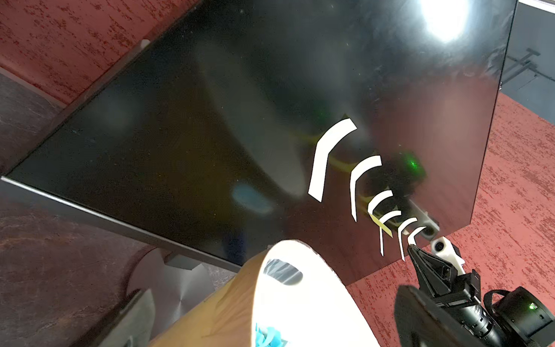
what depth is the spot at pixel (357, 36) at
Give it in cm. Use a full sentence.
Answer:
The z-distance from the camera to the spot at pixel (357, 36) is 16.1 centimetres.
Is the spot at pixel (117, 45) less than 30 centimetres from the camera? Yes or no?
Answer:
No.
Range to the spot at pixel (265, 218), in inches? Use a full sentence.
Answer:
From where the picture was taken, the spot at pixel (265, 218) is about 11.2 inches away.
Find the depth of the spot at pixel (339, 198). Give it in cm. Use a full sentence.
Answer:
Seen from the camera, the spot at pixel (339, 198) lies at a depth of 30.3 centimetres.
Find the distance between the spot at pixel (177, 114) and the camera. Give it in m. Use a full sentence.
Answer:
The spot at pixel (177, 114) is at a depth of 0.163 metres.
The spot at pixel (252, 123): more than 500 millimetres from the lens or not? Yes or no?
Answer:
No.
